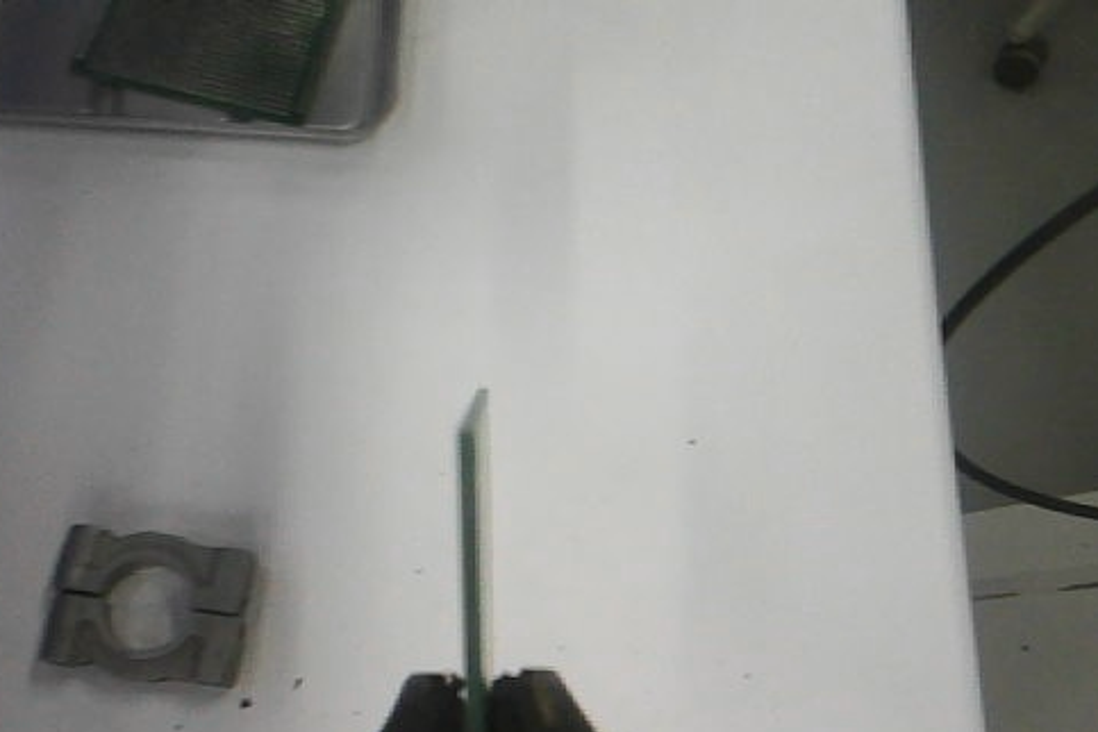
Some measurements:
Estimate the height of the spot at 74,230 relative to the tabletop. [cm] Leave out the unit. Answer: 0.0
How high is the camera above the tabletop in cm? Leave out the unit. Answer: 31.8
